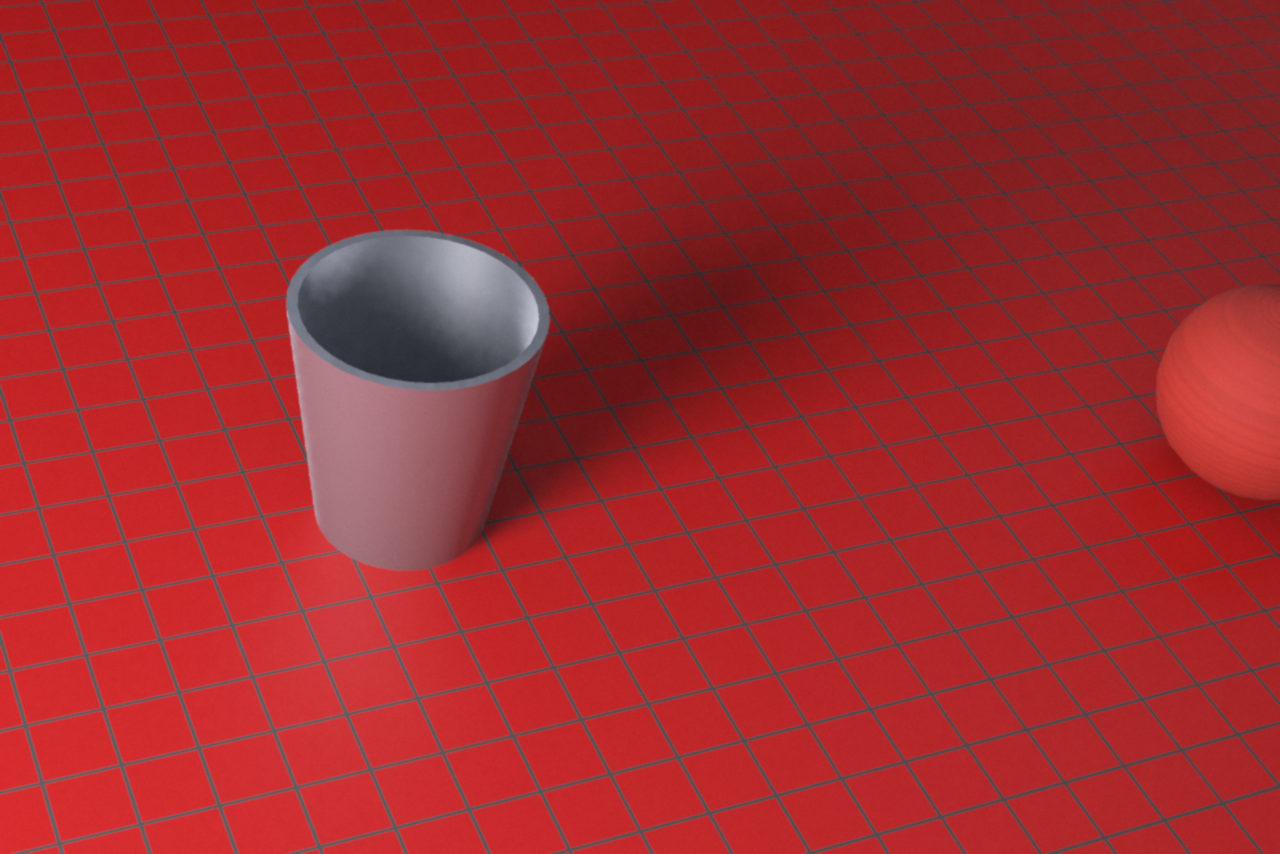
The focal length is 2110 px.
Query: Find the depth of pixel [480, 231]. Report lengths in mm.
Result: roughly 734 millimetres
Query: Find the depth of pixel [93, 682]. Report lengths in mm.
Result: roughly 554 millimetres
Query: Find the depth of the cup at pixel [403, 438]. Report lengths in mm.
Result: roughly 559 millimetres
